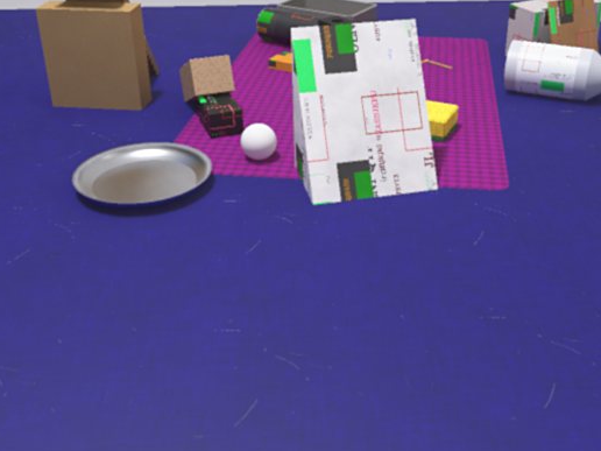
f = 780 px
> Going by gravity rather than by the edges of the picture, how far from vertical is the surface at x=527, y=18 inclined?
Around 0 degrees.
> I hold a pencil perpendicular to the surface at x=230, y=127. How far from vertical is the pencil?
Around 90 degrees.
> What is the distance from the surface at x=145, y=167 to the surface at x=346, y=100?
Around 237 mm.
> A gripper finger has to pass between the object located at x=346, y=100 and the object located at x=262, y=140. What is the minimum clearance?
Around 27 mm.
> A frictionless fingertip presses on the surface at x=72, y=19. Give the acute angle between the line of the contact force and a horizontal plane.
Around 0 degrees.
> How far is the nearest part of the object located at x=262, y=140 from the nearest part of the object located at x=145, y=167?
Around 41 mm.
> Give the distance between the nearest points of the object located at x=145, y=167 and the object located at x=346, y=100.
Around 91 mm.
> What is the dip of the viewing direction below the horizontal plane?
Around 31 degrees.
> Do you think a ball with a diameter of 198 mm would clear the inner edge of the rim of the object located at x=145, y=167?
No.
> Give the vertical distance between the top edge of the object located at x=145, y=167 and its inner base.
Around 13 mm.
